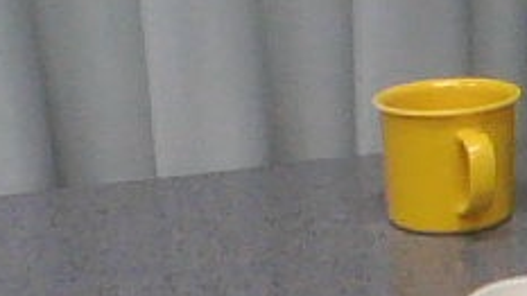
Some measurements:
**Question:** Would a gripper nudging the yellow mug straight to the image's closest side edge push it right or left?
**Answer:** right

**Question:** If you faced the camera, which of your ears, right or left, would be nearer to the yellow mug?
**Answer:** left

